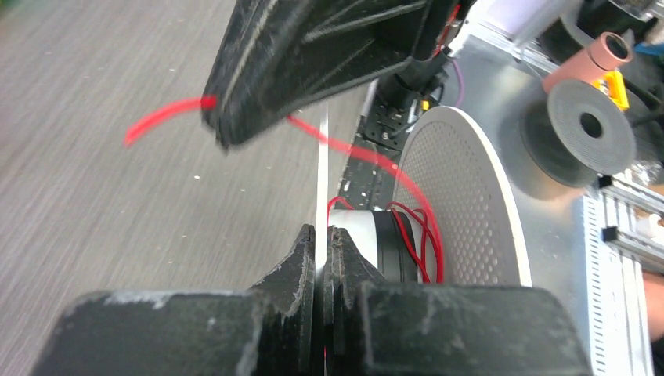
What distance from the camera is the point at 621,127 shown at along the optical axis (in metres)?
0.643

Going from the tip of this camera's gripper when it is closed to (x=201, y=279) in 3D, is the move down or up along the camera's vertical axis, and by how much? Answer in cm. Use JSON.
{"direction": "down", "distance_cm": 9.2}

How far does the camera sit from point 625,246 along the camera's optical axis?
615mm

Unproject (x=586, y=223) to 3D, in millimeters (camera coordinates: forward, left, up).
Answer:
(624, -475, -64)

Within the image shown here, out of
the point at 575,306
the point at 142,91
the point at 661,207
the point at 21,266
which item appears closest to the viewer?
the point at 21,266

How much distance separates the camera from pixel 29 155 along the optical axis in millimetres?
403

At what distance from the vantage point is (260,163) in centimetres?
48.5

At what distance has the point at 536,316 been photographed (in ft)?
0.105

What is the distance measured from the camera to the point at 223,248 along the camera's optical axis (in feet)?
1.415

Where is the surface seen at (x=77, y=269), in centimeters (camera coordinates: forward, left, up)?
(37.8, 28.8, -9.0)

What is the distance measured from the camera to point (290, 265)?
96 millimetres

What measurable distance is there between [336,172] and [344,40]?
1.311 ft

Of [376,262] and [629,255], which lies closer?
[376,262]

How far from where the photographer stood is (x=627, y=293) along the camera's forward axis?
597 mm

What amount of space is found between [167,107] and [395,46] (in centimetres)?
43.0

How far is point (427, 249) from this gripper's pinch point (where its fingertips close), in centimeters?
5.4

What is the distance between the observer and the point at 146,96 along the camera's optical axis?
1.542 ft

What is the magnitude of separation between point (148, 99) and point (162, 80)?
1.45 inches

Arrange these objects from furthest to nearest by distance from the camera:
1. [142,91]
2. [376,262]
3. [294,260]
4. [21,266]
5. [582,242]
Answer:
[582,242]
[142,91]
[21,266]
[376,262]
[294,260]

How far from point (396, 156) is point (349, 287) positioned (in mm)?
490

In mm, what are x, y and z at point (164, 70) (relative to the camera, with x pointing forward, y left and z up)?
(492, 246, 174)

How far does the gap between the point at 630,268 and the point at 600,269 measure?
0.265ft

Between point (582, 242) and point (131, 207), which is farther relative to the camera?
point (582, 242)

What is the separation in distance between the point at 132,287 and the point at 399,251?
1.163 ft

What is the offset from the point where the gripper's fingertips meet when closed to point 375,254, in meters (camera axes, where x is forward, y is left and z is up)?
(0.012, -0.024, -0.013)

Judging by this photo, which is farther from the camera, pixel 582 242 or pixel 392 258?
pixel 582 242

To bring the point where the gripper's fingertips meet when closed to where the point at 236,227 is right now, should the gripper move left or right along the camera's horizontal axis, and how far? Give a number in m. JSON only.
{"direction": "left", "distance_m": 0.123}
